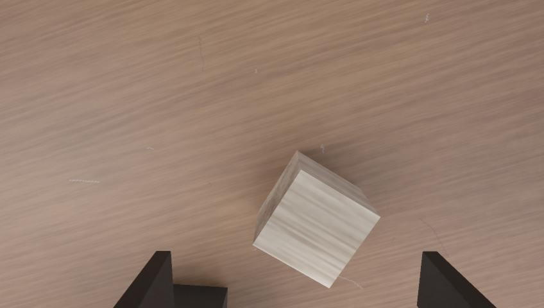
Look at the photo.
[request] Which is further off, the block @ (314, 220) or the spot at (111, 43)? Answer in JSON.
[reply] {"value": "spot at (111, 43)"}
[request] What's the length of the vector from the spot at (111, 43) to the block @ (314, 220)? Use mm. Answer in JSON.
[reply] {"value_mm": 130}
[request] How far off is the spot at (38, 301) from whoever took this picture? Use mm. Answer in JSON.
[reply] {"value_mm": 201}
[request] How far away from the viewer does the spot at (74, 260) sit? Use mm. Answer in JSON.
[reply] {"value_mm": 194}
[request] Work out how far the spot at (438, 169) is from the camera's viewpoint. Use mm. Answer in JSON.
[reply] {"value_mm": 177}
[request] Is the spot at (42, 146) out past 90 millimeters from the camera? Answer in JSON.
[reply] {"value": true}
